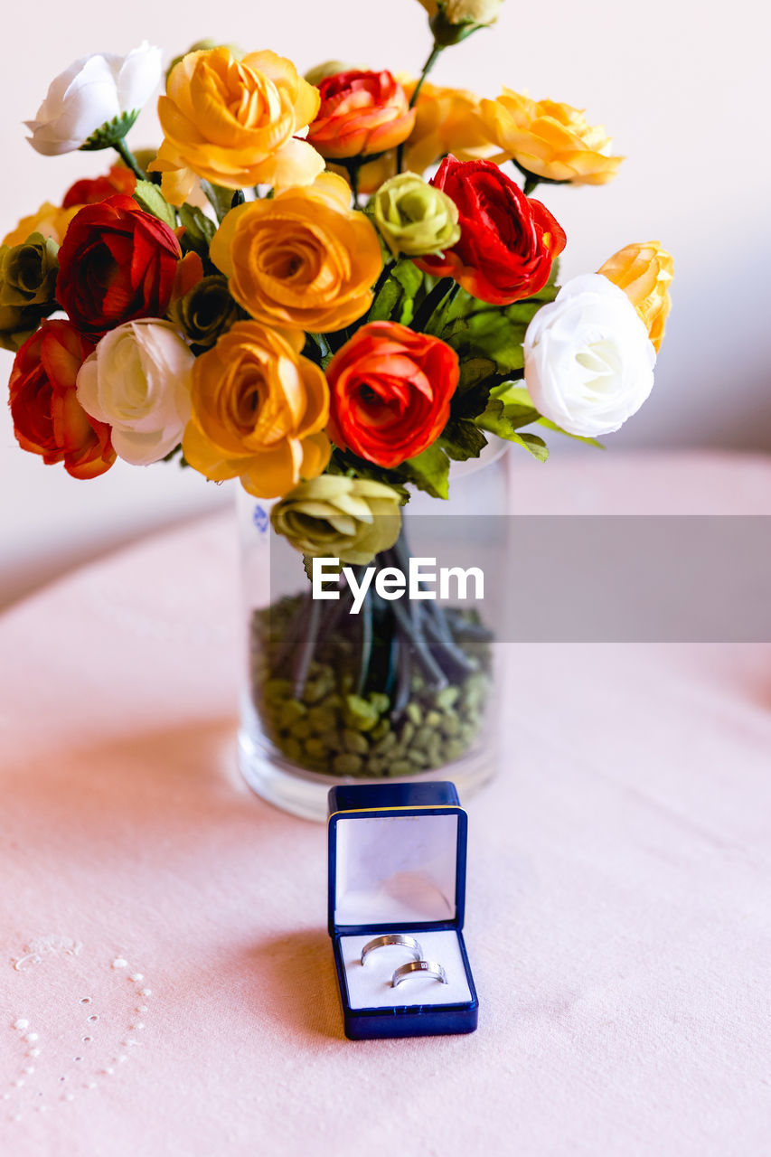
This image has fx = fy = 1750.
Question: The yellow rose at <258, 412> — how wide is it in reality? In cm, please. Roughly is fine.
Answer: roughly 6 cm

Question: how long the clear glass vase at <373, 657> in real life
In cm, please. Roughly is fine.
Answer: roughly 19 cm

Question: Figure out the length of the red rose at <57, 403>. In cm, please. Roughly is fine.
Answer: roughly 6 cm

